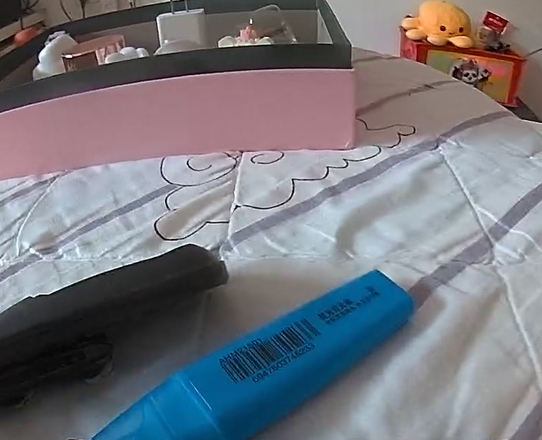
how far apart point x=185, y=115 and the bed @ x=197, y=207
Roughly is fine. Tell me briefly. Best guess: 61 mm.
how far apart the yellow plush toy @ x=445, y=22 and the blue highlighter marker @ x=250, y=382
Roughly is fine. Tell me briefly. Best guess: 1190 mm.
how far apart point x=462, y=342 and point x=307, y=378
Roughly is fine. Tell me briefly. Best guess: 54 mm.
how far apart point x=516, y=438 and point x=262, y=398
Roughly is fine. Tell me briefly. Best guess: 73 mm.
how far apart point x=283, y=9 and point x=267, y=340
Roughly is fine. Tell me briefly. Best guess: 378 mm.
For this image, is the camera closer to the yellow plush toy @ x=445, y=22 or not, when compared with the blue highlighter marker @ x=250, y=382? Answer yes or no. no
